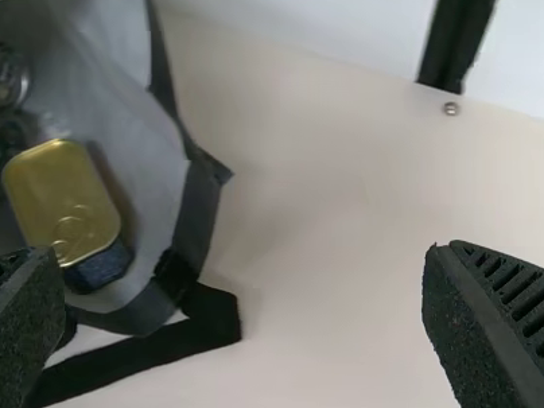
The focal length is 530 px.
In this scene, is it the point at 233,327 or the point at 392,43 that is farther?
the point at 392,43

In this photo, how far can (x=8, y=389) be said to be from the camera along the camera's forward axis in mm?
90

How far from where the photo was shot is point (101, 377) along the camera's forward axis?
325 mm

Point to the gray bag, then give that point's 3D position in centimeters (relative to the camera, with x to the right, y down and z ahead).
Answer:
(197, 216), at (-4.6, 0.8, 32.7)

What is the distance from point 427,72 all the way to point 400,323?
8.62 inches

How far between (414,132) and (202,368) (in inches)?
9.64

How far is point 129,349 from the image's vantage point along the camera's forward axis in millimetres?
335

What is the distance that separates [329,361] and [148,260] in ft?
0.459

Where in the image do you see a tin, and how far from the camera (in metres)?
(62, 197), 0.346 metres

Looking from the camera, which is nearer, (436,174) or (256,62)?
(436,174)

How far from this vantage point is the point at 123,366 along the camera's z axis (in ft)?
1.080

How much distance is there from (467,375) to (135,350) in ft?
0.919

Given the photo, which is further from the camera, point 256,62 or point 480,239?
point 256,62

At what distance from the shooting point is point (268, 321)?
0.345 meters

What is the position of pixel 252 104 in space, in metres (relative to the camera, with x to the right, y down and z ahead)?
(-0.016, -0.083, 0.447)

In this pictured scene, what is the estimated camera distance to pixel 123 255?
350mm

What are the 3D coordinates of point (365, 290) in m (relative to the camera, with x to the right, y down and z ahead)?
(0.063, 0.058, 0.354)

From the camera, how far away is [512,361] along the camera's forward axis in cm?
7.5

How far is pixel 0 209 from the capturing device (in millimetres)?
394
